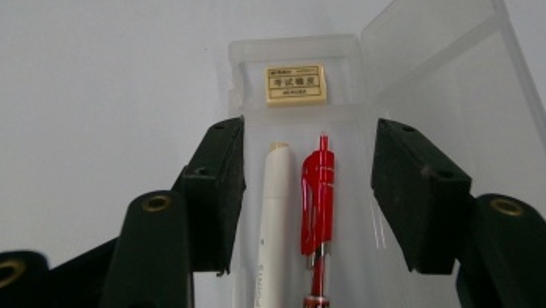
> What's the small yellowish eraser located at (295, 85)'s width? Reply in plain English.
A grasp on the small yellowish eraser located at (295, 85) requires a jaw opening of about 2.1 cm.
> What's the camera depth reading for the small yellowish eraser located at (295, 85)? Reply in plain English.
The small yellowish eraser located at (295, 85) has a depth from the camera of 18.2 cm.
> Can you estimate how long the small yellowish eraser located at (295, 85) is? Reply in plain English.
The object referred to as the small yellowish eraser located at (295, 85) is roughly 3.2 cm long.
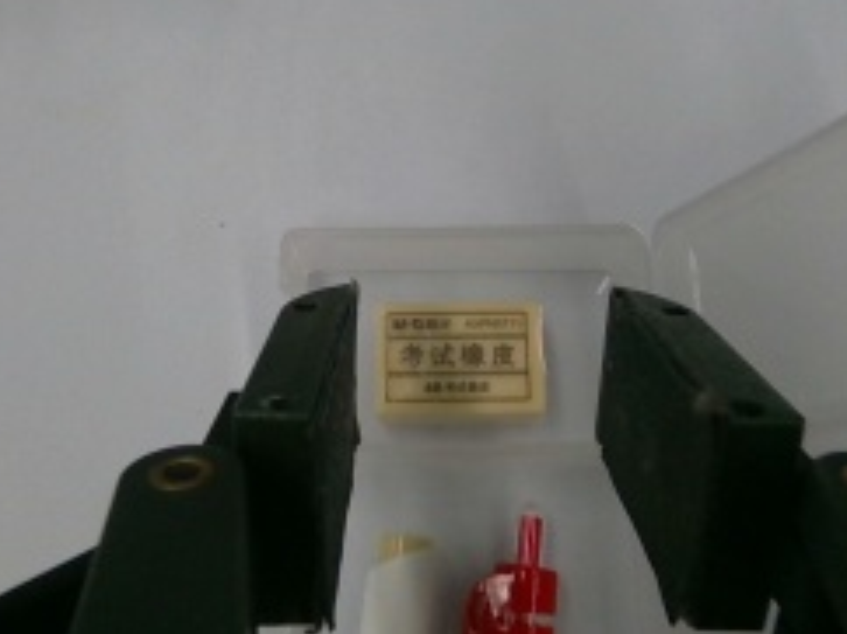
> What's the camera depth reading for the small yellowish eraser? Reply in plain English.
The small yellowish eraser has a depth from the camera of 14.7 cm.
